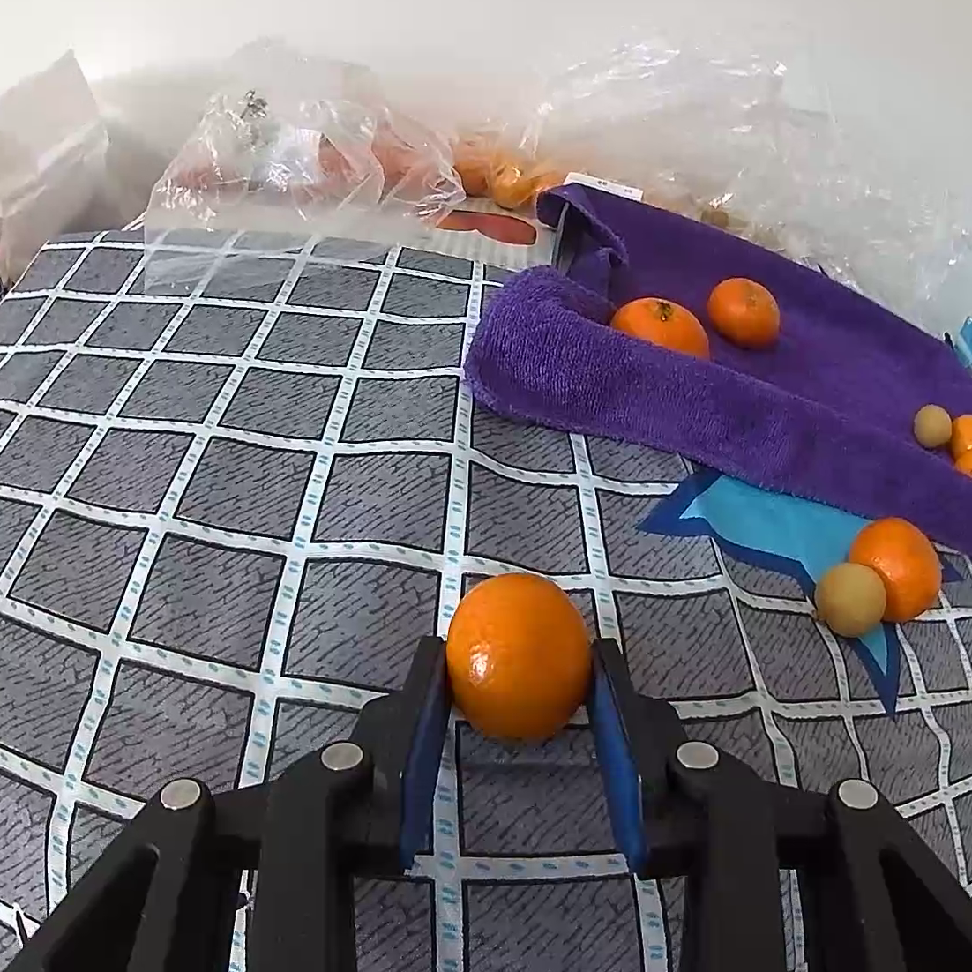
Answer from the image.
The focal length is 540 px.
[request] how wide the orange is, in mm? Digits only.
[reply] 29
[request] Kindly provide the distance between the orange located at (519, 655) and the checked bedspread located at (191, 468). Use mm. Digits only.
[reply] 115
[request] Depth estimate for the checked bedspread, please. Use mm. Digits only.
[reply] 143
